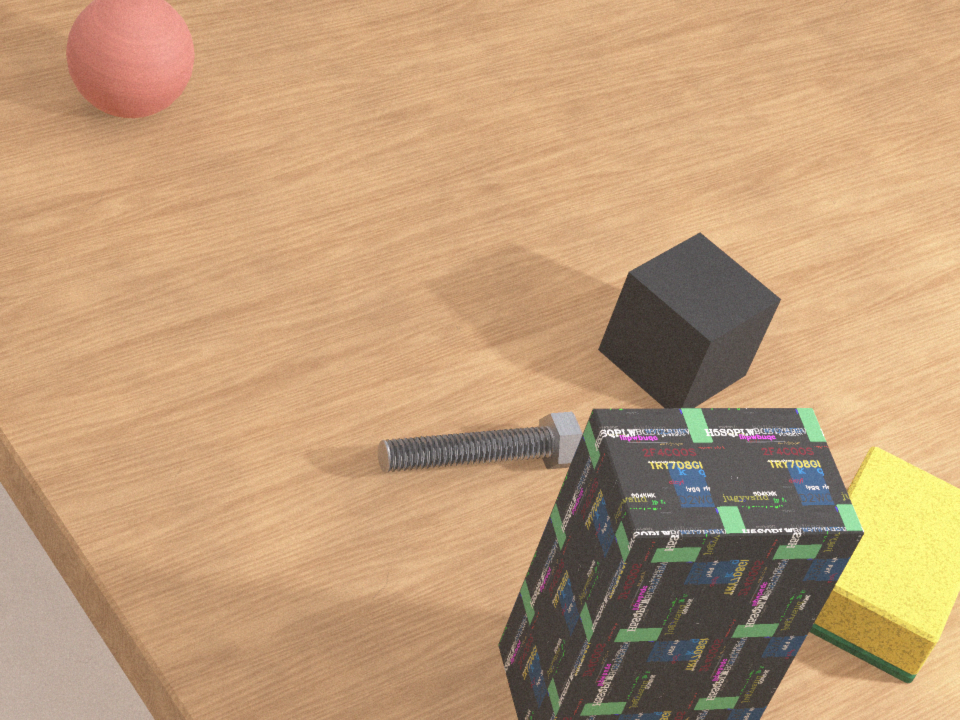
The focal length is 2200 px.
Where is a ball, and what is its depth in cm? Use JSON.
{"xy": [130, 56], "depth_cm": 112.4}
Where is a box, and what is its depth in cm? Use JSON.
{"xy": [679, 566], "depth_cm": 85.1}
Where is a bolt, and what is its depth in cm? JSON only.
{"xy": [487, 446], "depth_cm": 104.4}
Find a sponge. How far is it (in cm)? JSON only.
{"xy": [896, 567], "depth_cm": 102.6}
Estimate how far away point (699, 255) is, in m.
1.12
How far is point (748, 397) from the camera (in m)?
1.14
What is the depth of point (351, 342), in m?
1.09
